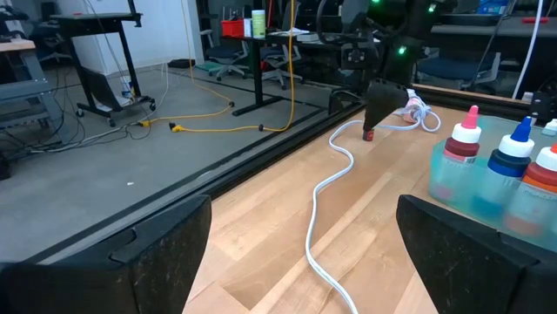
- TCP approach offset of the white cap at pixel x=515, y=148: 0.185 m
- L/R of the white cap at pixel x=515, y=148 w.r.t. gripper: right
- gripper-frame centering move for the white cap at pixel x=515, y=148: right by 0.237 m / down by 0.033 m
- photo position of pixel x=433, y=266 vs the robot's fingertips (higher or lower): lower
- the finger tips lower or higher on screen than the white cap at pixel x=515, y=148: lower
